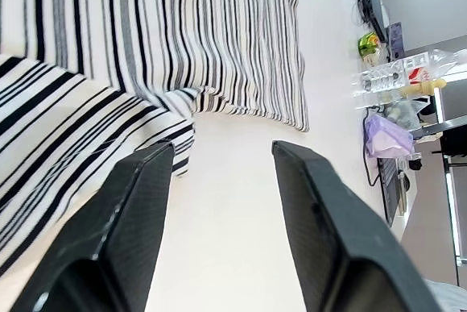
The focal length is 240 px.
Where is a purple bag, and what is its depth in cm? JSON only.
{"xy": [390, 140], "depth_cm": 61.0}
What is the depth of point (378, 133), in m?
0.617
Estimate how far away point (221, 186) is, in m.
0.200
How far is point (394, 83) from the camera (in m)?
0.638
